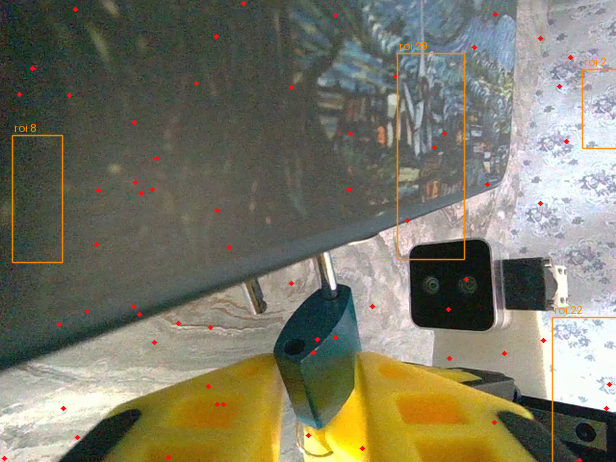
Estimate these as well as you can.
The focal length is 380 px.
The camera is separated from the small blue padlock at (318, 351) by 82 millimetres.
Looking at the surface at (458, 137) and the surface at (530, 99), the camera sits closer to the surface at (458, 137).
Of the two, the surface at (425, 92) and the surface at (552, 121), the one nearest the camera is the surface at (425, 92).
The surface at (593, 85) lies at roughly 574 millimetres from the camera.
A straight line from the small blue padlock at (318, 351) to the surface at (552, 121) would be 677 millimetres long.
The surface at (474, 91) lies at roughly 92 millimetres from the camera.
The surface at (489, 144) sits 104 millimetres from the camera.
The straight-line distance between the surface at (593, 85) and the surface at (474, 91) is 650 millimetres.
